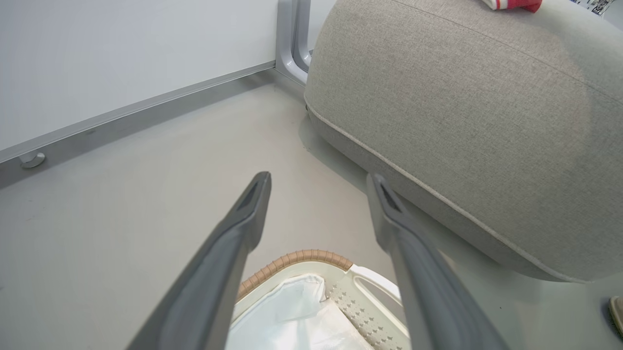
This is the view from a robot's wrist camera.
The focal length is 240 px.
Q: Which is nearer to the camera, would you say: the metal leg at pixel (288, 38) or the metal baseboard at pixel (121, 114)?
A: The metal baseboard is nearer.
Q: Using depth, how far is the surface at (60, 311) from the basket at pixel (363, 310) in cm?
A: Just about 38.2 centimetres.
Q: Give the depth of the basket at pixel (363, 310) relative to the camera. [cm]
A: Estimated at 26.2 centimetres.
Q: Judging by depth only, is the surface at (536, 76) nearer to the viewer than the surface at (476, 288)? Yes or no?
A: yes
